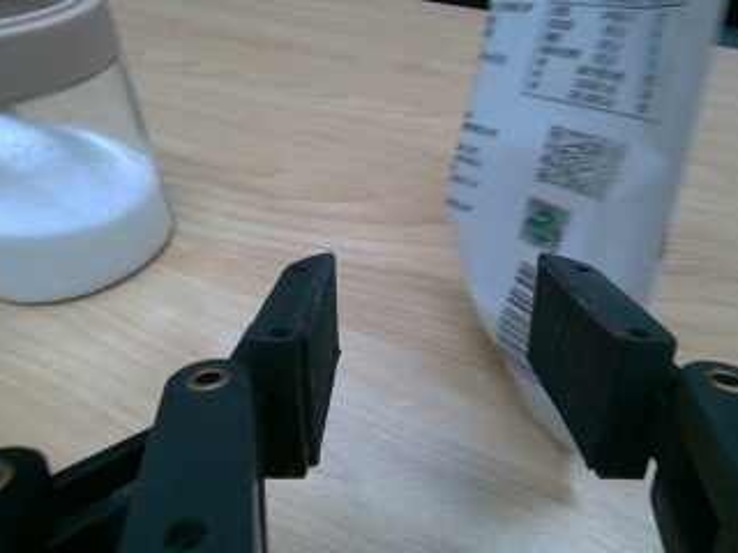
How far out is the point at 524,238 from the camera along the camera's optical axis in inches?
5.41

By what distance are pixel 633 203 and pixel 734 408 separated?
0.217ft

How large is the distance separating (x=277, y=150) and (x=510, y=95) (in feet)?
0.544

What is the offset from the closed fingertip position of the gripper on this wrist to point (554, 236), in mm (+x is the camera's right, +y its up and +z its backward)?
(35, 17, -19)

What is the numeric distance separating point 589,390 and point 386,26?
0.418 m

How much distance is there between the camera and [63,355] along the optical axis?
0.171 m

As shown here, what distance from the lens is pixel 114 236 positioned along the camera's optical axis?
18.5 cm

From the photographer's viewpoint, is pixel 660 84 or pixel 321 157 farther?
pixel 321 157

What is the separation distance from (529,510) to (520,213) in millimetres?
80

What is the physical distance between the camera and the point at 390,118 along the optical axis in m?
0.301

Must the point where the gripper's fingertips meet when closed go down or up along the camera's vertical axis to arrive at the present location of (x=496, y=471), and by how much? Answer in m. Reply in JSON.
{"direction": "down", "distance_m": 0.049}

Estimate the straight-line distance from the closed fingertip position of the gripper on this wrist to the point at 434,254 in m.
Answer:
0.101

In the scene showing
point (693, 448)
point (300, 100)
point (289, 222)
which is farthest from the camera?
point (300, 100)

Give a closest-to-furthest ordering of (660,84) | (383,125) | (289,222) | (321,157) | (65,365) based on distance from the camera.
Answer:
1. (660,84)
2. (65,365)
3. (289,222)
4. (321,157)
5. (383,125)

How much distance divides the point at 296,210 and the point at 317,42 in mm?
224

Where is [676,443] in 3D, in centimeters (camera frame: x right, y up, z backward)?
(4.2, -2.3, -6.6)

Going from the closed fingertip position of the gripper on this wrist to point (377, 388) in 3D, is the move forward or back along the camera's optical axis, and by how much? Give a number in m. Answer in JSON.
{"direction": "forward", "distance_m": 0.049}

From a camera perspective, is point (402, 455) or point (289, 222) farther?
point (289, 222)

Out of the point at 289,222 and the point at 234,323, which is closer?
the point at 234,323

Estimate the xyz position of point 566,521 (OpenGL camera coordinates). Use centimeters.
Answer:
(5.2, -6.5, -12.9)

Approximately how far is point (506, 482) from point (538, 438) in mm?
18

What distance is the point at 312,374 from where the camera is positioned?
0.254ft

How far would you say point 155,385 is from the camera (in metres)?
0.162

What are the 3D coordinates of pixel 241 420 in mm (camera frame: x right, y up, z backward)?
(-16, -18, -62)

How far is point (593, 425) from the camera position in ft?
0.252

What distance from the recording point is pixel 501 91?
5.25 inches

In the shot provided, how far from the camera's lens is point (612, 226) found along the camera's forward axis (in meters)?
0.118
